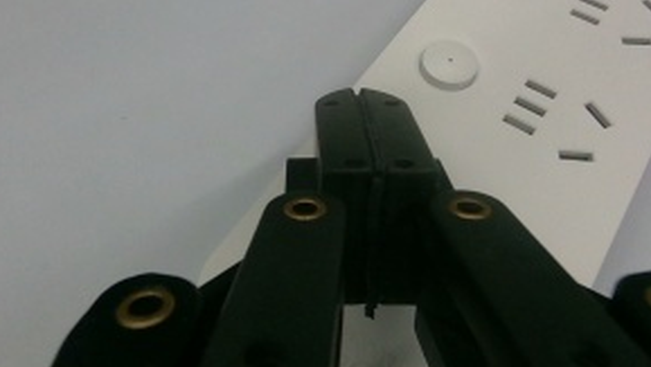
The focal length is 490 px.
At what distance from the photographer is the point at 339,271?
6.5 cm

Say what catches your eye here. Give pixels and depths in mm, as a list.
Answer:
- power strip [566,32]: 129 mm

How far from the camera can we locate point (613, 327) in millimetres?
57

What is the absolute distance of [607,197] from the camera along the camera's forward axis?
0.11 m

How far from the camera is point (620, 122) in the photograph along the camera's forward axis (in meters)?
0.12

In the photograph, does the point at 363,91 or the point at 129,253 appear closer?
the point at 363,91

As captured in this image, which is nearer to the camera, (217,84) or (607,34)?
(607,34)

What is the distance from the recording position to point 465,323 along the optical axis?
2.70 inches

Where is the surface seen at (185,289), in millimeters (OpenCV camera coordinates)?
(-18, 14, 64)

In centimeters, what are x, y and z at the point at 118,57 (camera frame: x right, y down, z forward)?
(-7.2, -4.4, 16.8)

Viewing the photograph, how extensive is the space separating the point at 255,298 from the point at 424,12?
0.336 ft

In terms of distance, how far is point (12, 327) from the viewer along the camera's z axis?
0.423ft

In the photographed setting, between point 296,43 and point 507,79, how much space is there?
0.08 m

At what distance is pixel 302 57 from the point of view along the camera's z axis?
0.543 feet

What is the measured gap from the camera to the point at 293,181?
0.308 ft

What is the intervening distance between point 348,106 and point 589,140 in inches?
2.30

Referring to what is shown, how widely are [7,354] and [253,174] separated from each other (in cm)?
7.9

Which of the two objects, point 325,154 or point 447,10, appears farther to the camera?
point 447,10
